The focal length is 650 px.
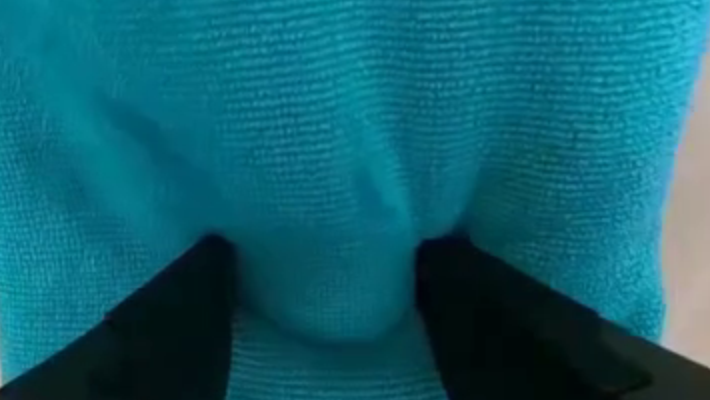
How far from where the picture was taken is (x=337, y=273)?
105 millimetres

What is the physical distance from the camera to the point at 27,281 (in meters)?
0.10

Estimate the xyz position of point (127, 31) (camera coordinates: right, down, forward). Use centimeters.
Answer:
(-3.2, -2.4, 8.7)

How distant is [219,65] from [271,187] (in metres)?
0.02

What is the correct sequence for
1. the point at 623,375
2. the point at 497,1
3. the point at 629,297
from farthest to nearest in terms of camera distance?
the point at 629,297, the point at 497,1, the point at 623,375

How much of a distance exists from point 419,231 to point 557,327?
0.03m

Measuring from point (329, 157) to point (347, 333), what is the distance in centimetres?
3.2

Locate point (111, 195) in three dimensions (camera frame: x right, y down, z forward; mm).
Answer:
(-38, -1, 99)

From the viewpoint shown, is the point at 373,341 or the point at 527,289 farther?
the point at 373,341

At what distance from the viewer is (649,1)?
0.287 ft

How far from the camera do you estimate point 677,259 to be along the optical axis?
0.11 metres

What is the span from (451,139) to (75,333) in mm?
70

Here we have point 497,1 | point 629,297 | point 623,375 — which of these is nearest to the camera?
point 623,375

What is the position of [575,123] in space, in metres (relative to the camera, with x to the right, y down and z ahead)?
(0.030, -0.011, 0.095)

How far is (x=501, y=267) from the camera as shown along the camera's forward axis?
0.308ft

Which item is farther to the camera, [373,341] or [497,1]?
[373,341]

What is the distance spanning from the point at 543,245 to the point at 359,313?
31mm

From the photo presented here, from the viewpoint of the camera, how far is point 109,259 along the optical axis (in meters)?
0.10

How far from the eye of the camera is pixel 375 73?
92mm

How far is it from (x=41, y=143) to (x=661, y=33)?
0.292ft

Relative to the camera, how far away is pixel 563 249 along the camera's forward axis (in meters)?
0.10

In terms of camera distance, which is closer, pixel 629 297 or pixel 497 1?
pixel 497 1

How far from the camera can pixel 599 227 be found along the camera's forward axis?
0.334 ft
